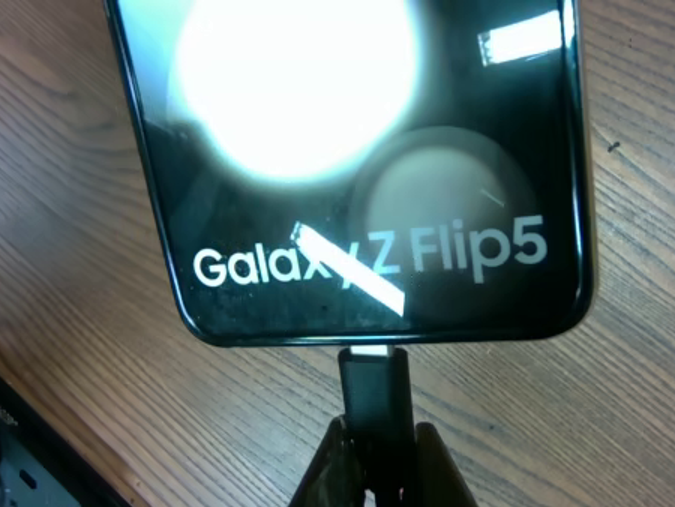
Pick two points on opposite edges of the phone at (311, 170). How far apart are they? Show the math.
Physical size ≈ 6.8 cm
Endpoints: (146, 173), (590, 165)
Apparent size = √((590 - 146)² + (173 - 165)²) = 444 px
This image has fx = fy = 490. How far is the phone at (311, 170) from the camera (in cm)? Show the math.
Depth = focal length · physical size / apparent size = 490 · 6.8 / 444 = 7.5 cm
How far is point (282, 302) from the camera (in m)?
0.078
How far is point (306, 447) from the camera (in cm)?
29.8
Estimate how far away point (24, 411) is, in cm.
33.8
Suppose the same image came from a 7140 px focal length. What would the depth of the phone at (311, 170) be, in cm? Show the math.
Depth = focal length · physical size / apparent size = 7140 · 6.8 / 444 = 109.4 cm
